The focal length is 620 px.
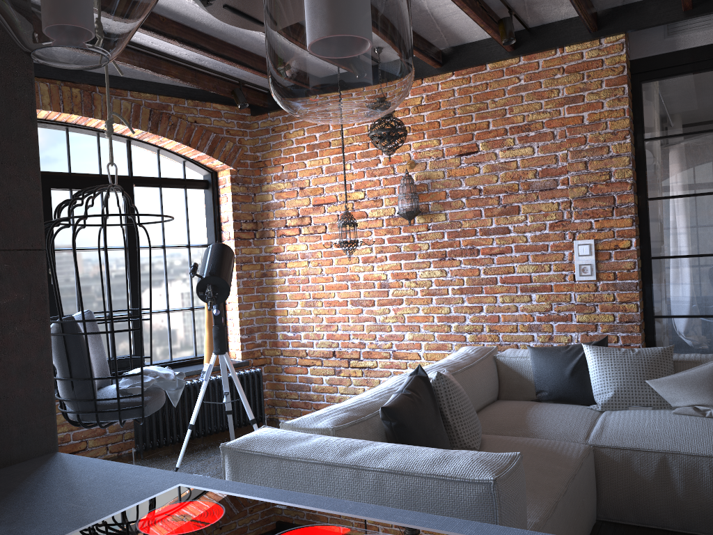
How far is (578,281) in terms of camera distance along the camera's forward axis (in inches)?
156

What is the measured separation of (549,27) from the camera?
13.0 ft

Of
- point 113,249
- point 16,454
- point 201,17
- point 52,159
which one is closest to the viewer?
point 16,454

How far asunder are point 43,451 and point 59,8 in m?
1.03

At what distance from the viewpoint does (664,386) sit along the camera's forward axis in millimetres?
3163

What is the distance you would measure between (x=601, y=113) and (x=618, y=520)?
2385 millimetres

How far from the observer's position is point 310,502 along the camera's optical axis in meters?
1.10

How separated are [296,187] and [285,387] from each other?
1673mm

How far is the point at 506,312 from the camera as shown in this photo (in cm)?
421

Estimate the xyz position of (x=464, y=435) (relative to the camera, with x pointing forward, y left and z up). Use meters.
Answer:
(2.73, -0.48, -0.72)

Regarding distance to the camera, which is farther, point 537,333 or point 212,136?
point 212,136

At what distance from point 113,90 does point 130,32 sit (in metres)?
3.70

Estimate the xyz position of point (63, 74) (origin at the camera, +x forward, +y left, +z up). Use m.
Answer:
(4.22, 2.01, 1.34)

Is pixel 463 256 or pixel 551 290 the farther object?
pixel 463 256

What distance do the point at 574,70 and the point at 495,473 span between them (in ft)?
9.93

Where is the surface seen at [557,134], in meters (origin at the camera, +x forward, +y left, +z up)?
(4.00, -1.30, 0.89)

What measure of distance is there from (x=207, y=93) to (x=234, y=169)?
631mm

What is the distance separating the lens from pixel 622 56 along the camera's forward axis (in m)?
3.78

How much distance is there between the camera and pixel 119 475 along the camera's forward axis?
1.32m

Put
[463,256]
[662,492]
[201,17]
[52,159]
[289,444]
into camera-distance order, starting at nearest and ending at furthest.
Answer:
[289,444] → [662,492] → [201,17] → [463,256] → [52,159]

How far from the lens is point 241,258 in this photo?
5.16 metres

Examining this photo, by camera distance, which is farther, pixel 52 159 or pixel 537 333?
pixel 52 159

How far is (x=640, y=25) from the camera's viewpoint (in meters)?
3.68
